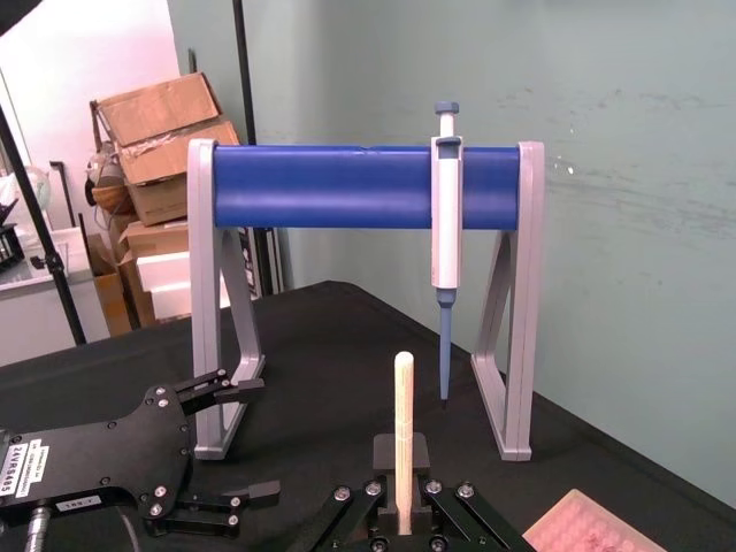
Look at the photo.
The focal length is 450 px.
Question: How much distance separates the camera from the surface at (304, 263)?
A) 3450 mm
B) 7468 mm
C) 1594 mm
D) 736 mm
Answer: C) 1594 mm

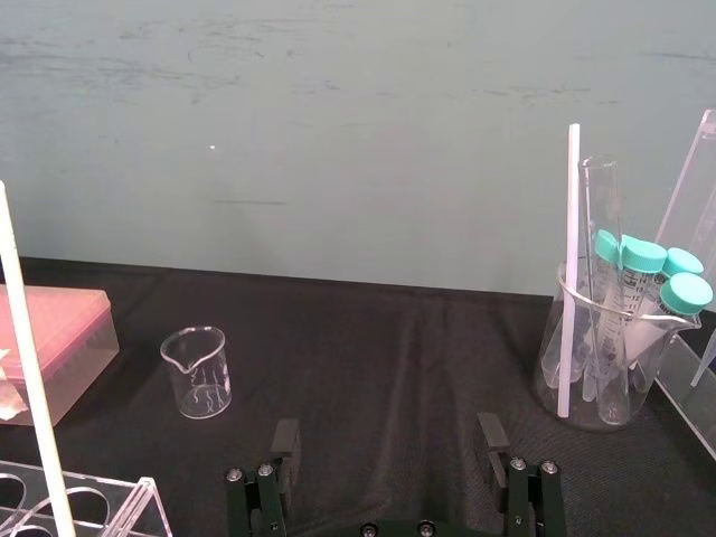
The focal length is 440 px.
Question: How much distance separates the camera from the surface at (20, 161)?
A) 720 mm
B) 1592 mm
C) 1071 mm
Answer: A) 720 mm

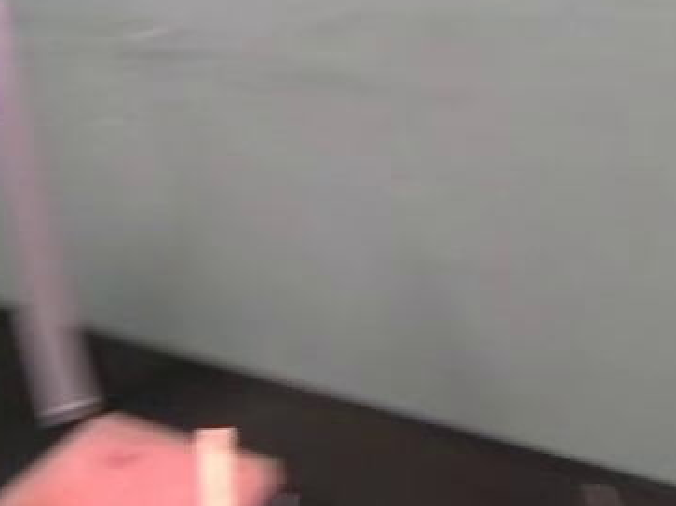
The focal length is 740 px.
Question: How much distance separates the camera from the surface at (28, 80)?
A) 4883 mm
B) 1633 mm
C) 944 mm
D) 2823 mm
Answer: C) 944 mm

